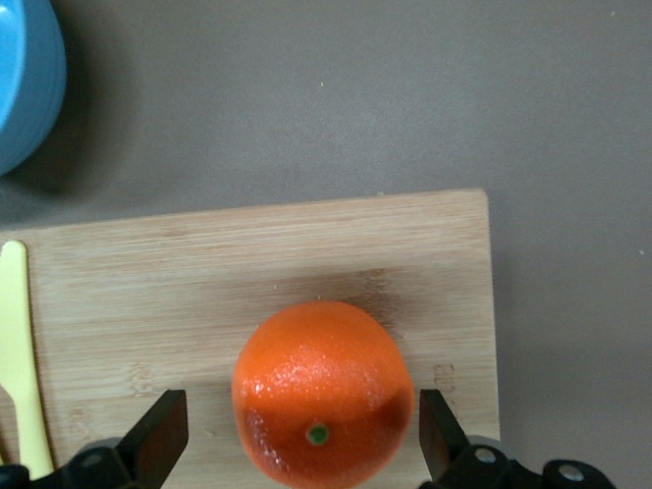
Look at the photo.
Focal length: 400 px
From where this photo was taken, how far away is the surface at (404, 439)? 0.199 metres.
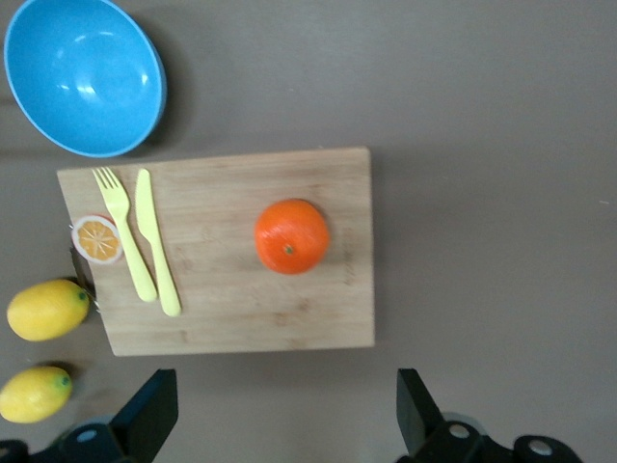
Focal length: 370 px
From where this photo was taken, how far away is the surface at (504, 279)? 0.433 metres.
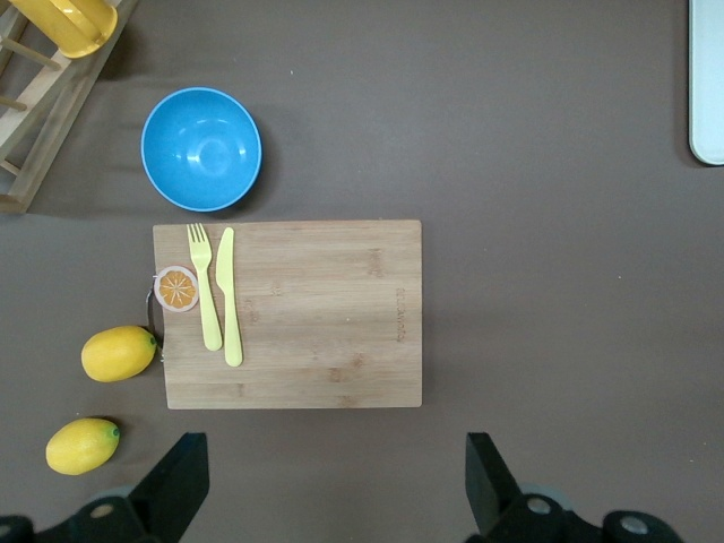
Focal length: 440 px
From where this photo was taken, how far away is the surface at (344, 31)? 0.519 metres.
